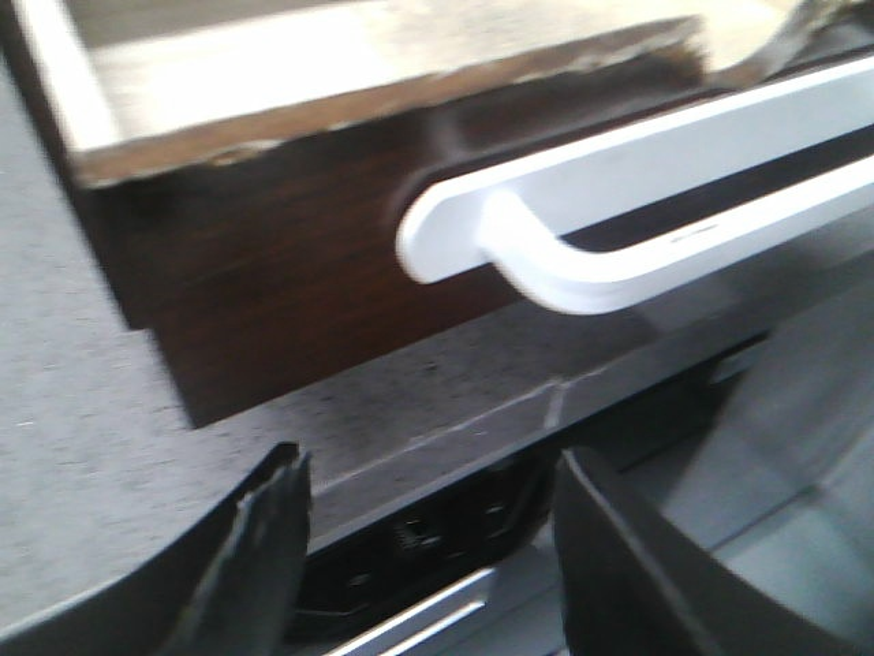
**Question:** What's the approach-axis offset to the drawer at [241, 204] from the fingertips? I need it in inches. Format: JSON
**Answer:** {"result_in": 0.8}

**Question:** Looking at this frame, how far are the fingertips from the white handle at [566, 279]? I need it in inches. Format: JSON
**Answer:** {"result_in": 2.0}

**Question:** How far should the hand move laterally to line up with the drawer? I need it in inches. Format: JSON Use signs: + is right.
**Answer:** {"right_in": -1.3}

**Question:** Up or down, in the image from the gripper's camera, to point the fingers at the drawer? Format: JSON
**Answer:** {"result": "up"}

